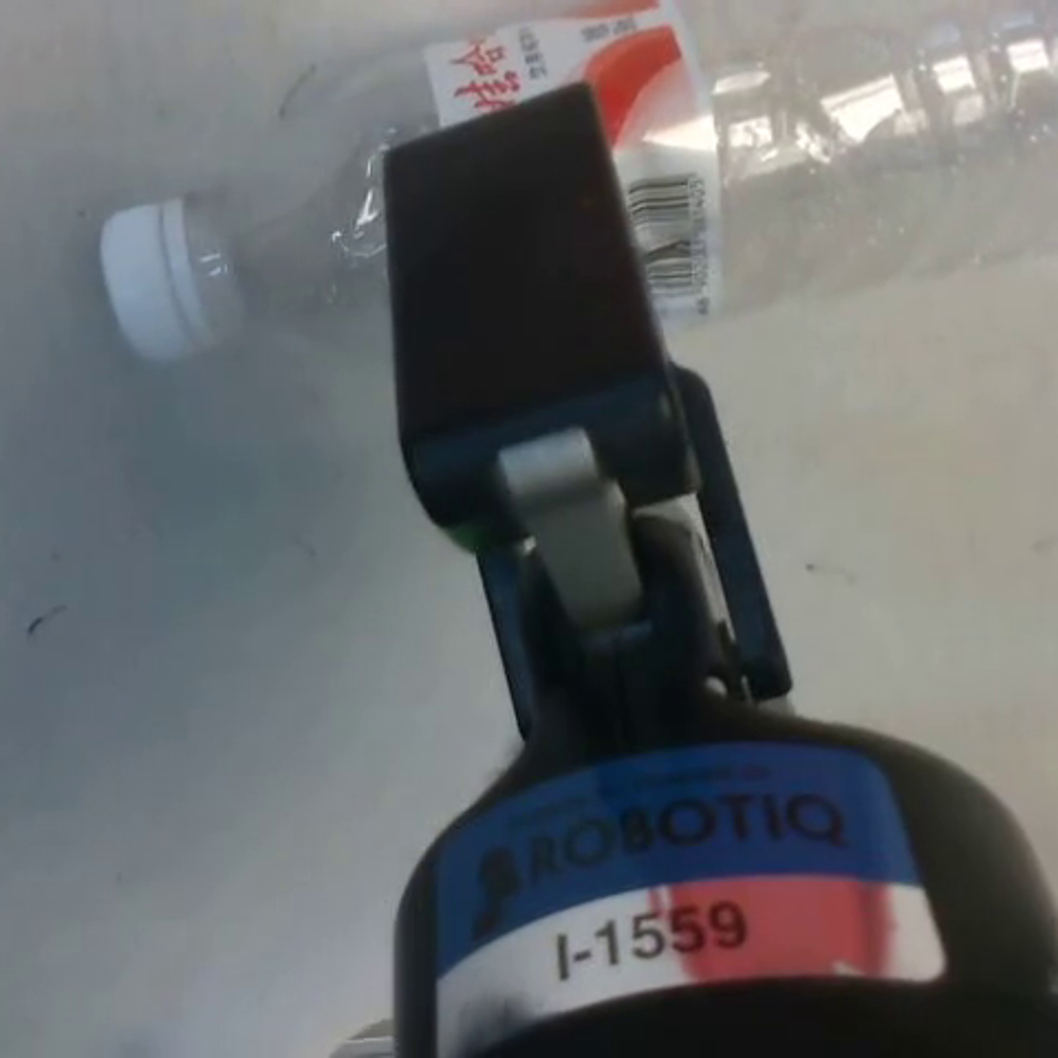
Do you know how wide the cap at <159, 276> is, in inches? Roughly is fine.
about 1 in
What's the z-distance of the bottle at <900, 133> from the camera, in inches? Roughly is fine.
about 10 in
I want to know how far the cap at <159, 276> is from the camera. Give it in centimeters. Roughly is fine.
about 27 cm
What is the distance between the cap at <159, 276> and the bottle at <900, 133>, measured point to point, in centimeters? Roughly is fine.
about 14 cm
